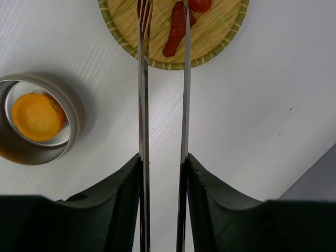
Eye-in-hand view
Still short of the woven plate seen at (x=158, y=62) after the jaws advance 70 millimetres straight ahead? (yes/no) Yes
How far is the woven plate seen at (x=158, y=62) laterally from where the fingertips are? 8 millimetres to the left
